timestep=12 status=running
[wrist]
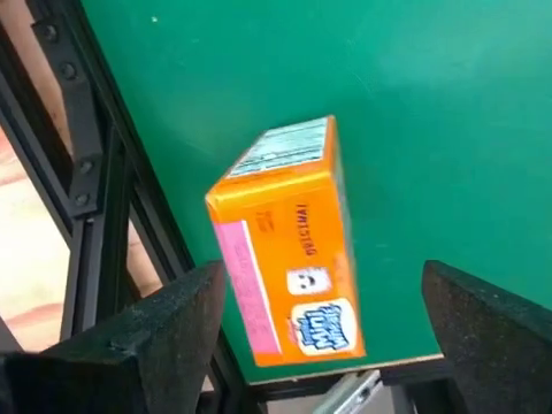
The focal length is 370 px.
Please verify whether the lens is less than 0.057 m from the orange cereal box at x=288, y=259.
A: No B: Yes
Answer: A: No
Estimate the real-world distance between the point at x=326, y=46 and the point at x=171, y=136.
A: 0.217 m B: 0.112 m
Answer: B: 0.112 m
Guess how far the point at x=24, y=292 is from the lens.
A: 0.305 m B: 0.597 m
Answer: A: 0.305 m
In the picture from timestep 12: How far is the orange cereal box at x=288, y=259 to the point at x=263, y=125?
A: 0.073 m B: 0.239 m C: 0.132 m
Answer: C: 0.132 m
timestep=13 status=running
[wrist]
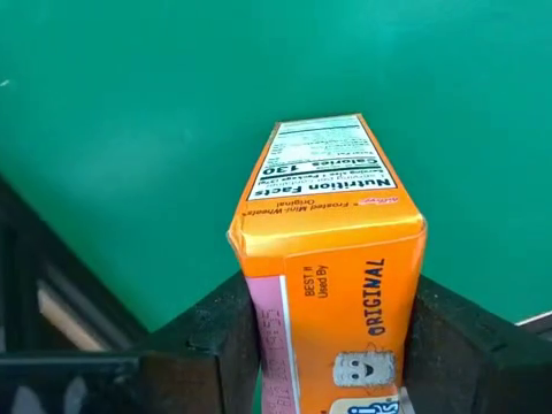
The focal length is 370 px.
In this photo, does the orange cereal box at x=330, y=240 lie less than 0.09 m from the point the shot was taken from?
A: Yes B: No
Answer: A: Yes
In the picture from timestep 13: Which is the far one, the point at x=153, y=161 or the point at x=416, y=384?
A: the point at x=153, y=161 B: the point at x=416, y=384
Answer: A: the point at x=153, y=161
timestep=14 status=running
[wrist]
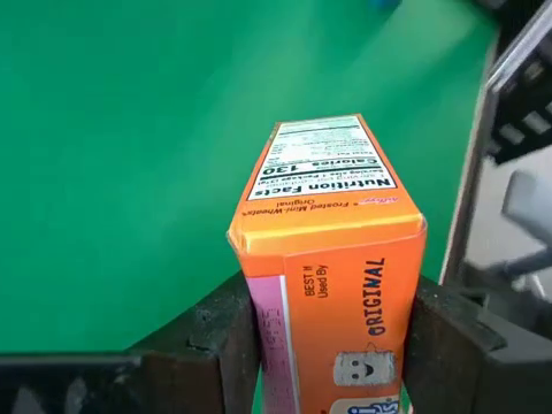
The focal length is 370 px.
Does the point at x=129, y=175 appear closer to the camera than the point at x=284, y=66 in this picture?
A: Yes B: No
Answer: A: Yes
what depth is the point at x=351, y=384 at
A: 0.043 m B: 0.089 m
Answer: B: 0.089 m
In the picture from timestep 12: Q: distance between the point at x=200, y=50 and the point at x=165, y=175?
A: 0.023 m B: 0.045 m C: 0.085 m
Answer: C: 0.085 m
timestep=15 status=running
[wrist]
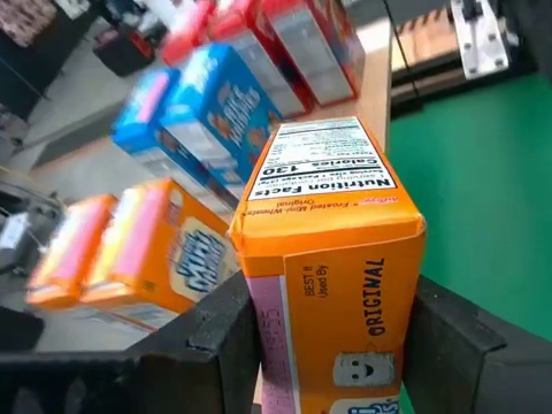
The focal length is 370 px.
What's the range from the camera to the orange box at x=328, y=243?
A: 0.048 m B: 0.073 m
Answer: B: 0.073 m
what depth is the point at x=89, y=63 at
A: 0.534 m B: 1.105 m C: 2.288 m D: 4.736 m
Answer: D: 4.736 m
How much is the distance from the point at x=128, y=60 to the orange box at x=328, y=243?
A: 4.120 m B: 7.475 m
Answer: A: 4.120 m
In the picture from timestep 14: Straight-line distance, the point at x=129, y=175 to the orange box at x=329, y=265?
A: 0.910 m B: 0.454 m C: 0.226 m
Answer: C: 0.226 m
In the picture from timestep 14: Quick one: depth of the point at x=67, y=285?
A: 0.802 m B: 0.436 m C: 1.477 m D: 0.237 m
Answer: D: 0.237 m
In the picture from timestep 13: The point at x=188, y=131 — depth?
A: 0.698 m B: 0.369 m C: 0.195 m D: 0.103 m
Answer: C: 0.195 m
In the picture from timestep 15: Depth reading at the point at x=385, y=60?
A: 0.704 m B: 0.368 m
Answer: B: 0.368 m
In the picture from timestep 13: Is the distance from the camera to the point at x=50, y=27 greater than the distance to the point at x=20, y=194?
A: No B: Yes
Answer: A: No
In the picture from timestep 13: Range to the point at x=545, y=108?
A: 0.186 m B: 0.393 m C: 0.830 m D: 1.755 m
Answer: A: 0.186 m
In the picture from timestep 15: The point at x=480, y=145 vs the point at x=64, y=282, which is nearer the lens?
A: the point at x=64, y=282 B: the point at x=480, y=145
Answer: A: the point at x=64, y=282
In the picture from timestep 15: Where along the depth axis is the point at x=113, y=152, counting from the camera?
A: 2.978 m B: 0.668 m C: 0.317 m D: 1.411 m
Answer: A: 2.978 m
